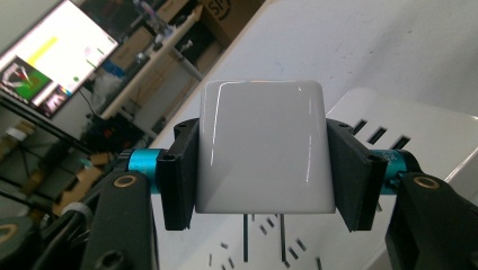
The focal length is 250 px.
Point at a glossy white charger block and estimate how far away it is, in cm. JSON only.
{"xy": [264, 176], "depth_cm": 7.4}
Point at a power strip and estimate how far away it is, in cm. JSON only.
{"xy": [433, 132], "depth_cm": 12.5}
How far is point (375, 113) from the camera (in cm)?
15.4
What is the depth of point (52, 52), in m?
1.327
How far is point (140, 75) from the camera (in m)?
1.314
